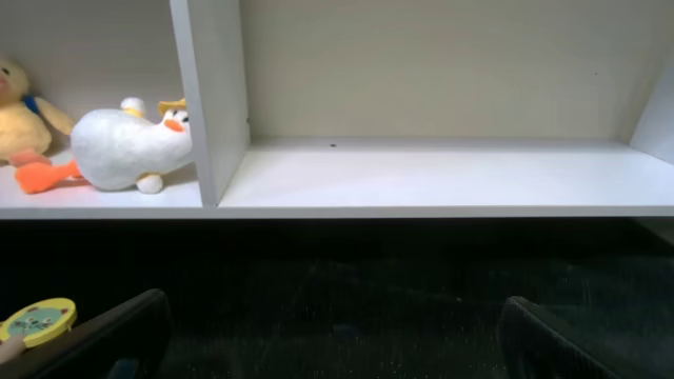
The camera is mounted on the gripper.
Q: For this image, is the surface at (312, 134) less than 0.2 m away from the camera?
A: no
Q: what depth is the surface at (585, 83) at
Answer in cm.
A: approximately 45.1 cm
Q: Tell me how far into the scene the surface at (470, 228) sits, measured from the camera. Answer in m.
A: approximately 0.459 m
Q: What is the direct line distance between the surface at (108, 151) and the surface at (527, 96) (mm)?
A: approximately 490 mm
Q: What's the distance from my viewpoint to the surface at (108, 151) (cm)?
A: approximately 30.8 cm
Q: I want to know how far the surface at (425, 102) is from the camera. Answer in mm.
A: approximately 455 mm
